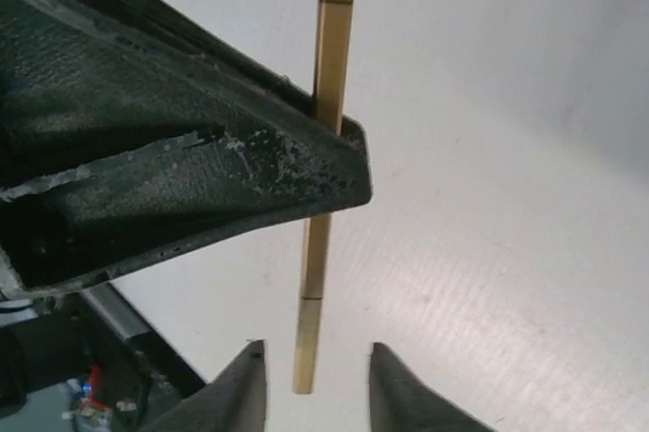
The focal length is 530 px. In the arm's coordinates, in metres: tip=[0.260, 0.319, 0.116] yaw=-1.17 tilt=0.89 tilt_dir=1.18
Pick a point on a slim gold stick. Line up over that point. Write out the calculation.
Slim gold stick: pixel (331, 30)
Where the gripper would land: (478, 274)
Gap right in the picture ~ 0.017 m, after correcting for the viewing angle (in raw pixels, the point is left of the landing spot)
Gap up in the picture ~ 0.080 m
Picture right, in the arm's axes = (cos(yaw), sin(yaw)) = (cos(-1.17), sin(-1.17)) = (0.390, -0.921)
Picture up, in the arm's axes = (-sin(yaw), cos(yaw)) = (0.921, 0.390)
Move = gap right * picture right + gap up * picture up = 0.017 * (0.390, -0.921) + 0.080 * (0.921, 0.390) = (0.080, 0.016) m
New position = tip + move = (0.260, 0.319) + (0.080, 0.016) = (0.340, 0.335) m
Distance to move = sqrt(0.080**2 + 0.016**2) = 0.082 m
Lined up before moving (within 0.02 m)? 0.082 >= 0.02, so no
